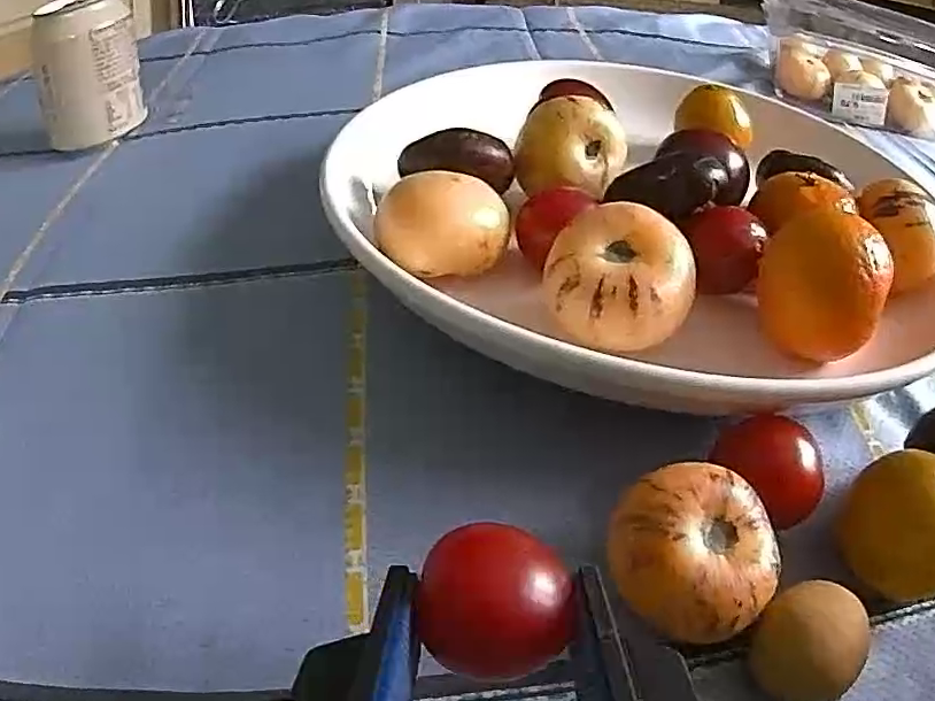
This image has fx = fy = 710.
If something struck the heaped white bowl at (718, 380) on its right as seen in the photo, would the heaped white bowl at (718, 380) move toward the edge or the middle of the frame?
the middle
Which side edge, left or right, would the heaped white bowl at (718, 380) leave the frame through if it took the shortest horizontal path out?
right
